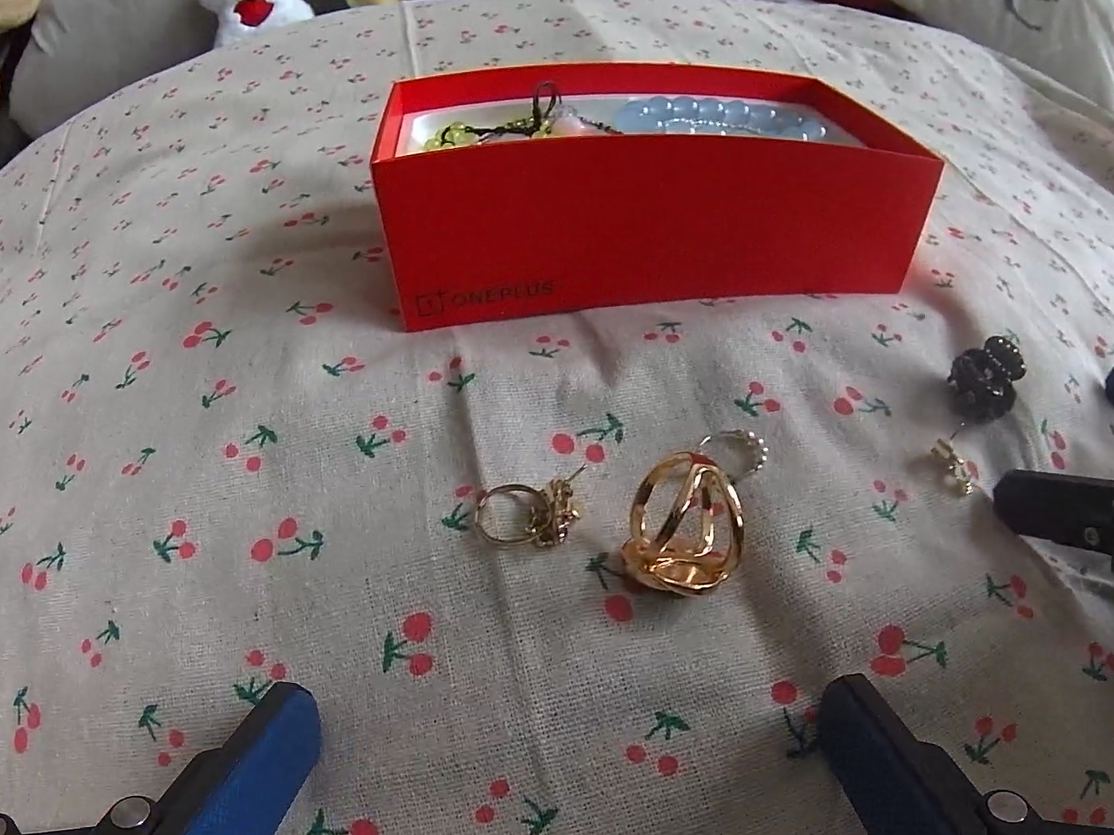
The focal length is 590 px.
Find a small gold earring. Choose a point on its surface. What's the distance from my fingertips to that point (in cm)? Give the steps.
Where the fingertips would meet: at (572, 657), depth ≈ 13.1 cm
Small gold earring: at (553, 512), depth ≈ 12.9 cm
Ahead = object depth - fingertip depth = 12.9 - 13.1 = -0.2 cm
Right of the fingertips ≈ -0.4 cm
Down from the fingertips ≈ -3.3 cm
Straight-line distance = sqrt(ahead^2 + right^2 + down^2) = sqrt((-0.2)^2 + (-0.4)^2 + (-3.3)^2) = 3.3 cm
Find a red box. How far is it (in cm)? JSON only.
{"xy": [494, 230], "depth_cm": 14.6}
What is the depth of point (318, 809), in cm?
8.9
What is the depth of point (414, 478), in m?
0.134
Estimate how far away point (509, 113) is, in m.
0.184
